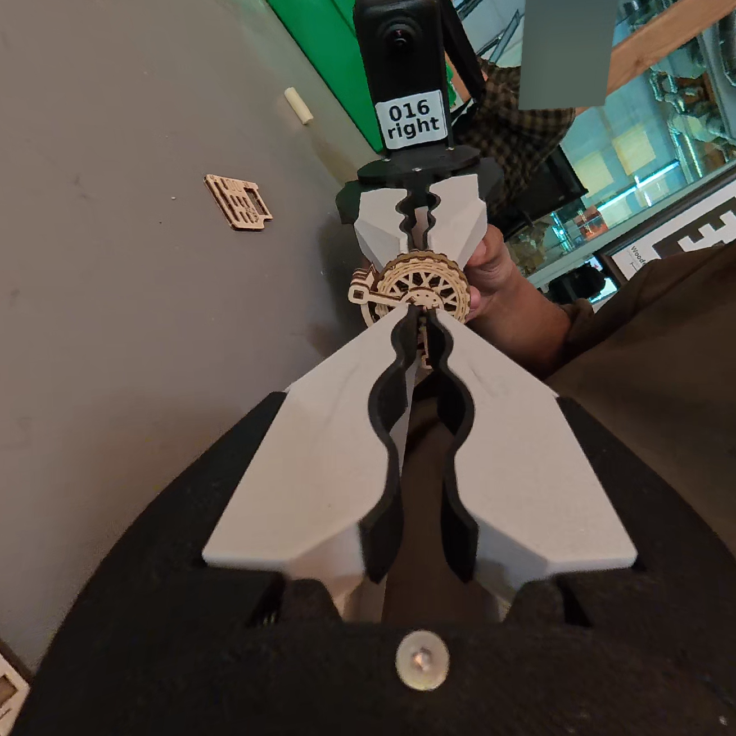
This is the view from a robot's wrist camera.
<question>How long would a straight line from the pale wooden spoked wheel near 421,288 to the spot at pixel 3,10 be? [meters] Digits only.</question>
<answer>0.179</answer>
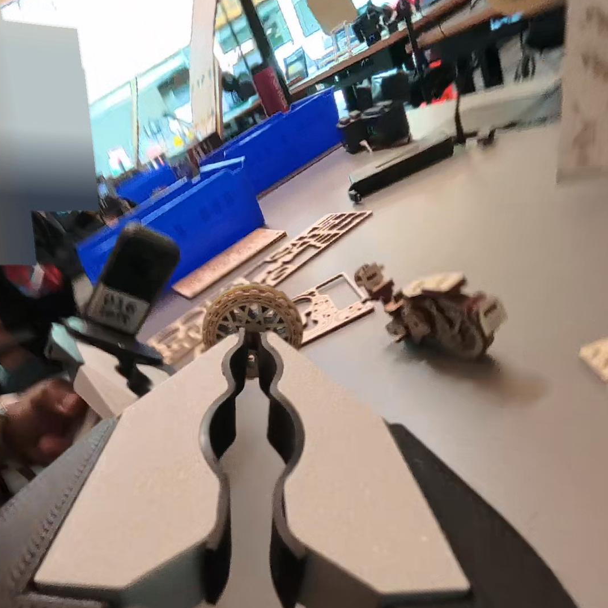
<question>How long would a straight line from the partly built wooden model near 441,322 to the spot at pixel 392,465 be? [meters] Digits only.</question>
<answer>0.208</answer>
